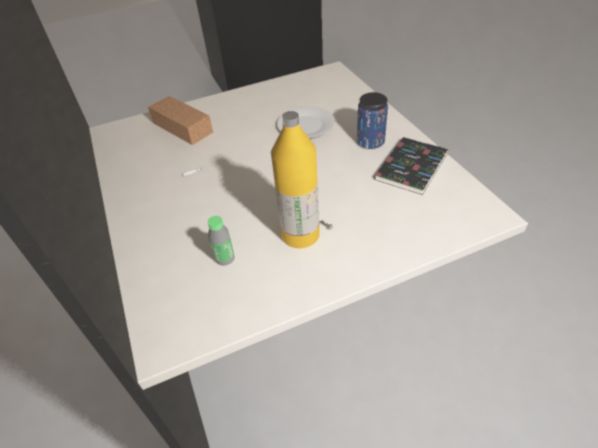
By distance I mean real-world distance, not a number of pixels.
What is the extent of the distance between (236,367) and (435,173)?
1.126 metres

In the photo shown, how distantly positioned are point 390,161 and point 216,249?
1.698 ft

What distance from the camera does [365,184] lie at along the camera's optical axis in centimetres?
113.6

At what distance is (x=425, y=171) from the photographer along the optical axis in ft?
3.717

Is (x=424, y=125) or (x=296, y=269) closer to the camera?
(x=296, y=269)

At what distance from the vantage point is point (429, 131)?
284.8 centimetres

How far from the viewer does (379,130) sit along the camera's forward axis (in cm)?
119.0

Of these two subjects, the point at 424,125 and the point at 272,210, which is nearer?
the point at 272,210

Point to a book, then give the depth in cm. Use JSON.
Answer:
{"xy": [411, 165], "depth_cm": 115.2}

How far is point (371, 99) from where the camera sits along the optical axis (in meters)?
1.162

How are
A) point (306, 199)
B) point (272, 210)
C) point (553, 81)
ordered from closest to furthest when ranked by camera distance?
point (306, 199)
point (272, 210)
point (553, 81)

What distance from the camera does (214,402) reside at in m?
1.702

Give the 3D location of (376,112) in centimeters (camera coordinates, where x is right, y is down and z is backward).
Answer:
(19.7, -28.5, -115.0)

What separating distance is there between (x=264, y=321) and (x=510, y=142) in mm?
2381

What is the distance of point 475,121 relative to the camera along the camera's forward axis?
289.0 cm

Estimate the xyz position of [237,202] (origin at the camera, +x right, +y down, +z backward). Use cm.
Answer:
(-15.2, -5.4, -111.8)

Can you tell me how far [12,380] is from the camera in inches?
71.50

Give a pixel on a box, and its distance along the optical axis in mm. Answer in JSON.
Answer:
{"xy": [180, 119], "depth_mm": 1291}

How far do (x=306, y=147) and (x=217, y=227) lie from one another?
0.240 meters
